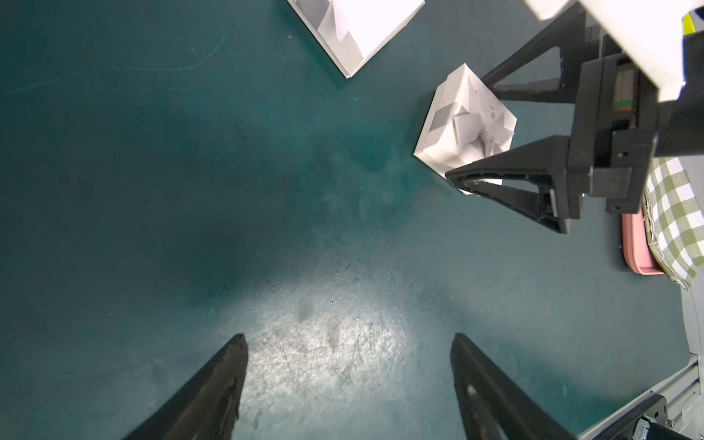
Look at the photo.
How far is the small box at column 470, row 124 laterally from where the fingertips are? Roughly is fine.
Right by 9 centimetres
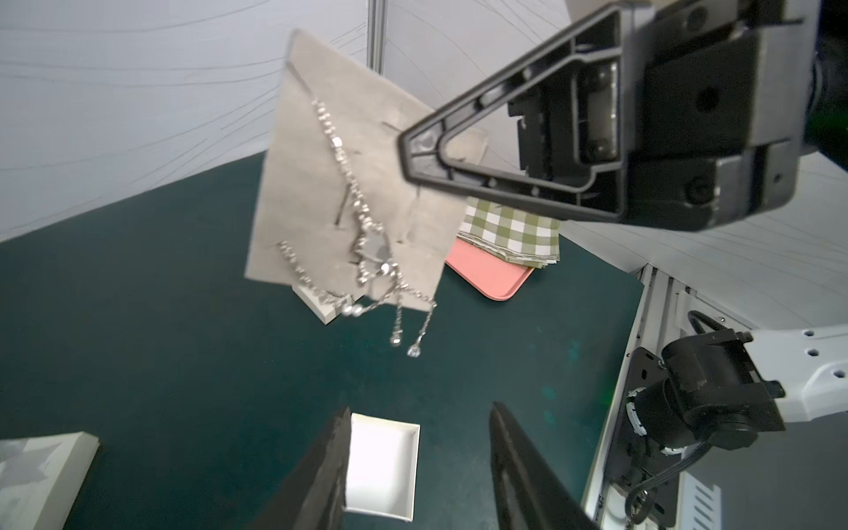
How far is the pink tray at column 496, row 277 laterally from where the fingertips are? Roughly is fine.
Right by 12 centimetres
